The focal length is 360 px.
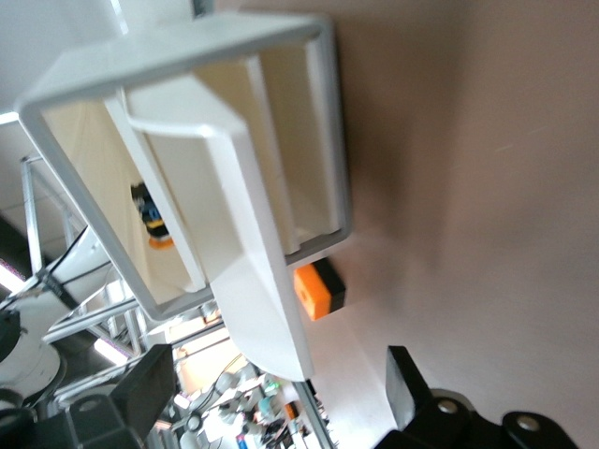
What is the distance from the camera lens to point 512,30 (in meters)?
0.205

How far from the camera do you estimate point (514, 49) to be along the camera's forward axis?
20.7cm

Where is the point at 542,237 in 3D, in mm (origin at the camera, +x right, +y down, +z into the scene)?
(156, 6, 234)

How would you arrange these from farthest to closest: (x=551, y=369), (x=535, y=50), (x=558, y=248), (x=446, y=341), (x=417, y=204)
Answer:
(x=446, y=341)
(x=417, y=204)
(x=551, y=369)
(x=558, y=248)
(x=535, y=50)

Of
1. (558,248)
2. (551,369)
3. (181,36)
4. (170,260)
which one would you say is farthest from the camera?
(170,260)

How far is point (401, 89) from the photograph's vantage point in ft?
1.014

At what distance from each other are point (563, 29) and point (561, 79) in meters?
0.024

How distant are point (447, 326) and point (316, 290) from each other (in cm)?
29.5

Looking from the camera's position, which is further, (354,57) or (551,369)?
(354,57)

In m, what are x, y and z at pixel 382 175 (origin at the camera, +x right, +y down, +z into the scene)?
(0.085, -0.057, 0.388)

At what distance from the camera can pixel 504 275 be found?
0.278 m

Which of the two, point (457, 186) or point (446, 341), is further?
point (446, 341)

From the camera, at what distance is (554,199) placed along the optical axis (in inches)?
8.58

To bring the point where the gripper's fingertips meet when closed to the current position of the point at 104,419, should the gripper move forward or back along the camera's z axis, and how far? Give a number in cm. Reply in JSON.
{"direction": "back", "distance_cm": 6.7}

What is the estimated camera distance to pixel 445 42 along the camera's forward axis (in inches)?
9.83

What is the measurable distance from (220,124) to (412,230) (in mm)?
240

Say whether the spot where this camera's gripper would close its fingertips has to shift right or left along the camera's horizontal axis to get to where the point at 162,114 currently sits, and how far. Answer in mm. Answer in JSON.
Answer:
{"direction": "left", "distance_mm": 83}

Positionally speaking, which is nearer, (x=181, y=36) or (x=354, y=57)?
(x=354, y=57)

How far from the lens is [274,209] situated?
1.497ft

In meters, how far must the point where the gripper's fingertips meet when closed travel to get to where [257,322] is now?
0.228

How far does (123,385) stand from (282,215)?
350mm

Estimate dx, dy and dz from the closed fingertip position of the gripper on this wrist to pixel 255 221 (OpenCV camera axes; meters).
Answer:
(-0.019, -0.067, 0.064)

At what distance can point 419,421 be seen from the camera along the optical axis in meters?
0.098

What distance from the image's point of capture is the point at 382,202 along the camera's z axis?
408mm

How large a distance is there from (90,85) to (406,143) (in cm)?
27.4

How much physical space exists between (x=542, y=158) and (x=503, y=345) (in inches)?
6.75

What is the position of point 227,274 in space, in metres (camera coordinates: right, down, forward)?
(-0.094, 0.058, 0.457)
